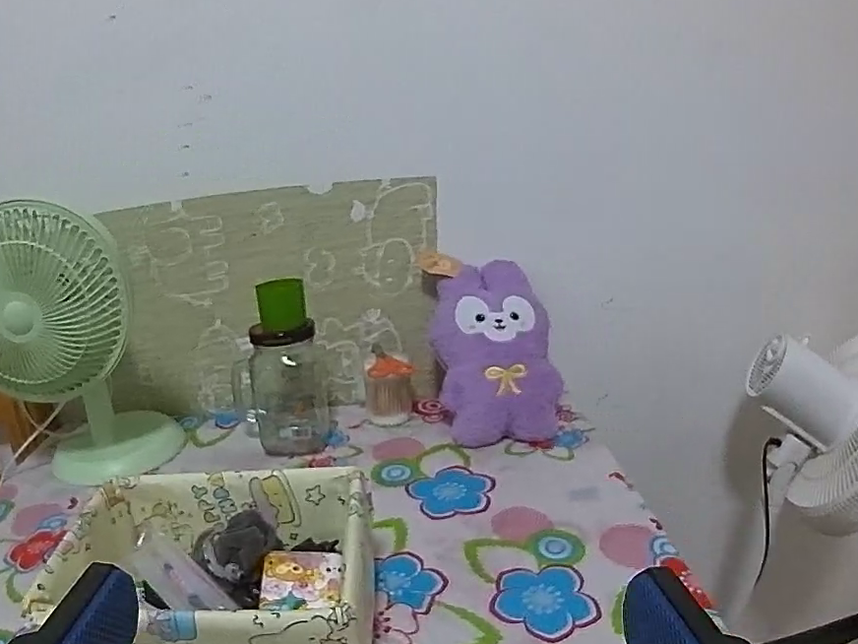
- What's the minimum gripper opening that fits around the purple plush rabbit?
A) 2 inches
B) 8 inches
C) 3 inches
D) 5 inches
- D
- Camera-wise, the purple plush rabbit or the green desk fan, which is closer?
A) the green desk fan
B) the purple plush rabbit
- A
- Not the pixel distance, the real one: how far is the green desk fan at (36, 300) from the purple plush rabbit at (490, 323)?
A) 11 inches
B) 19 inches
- B
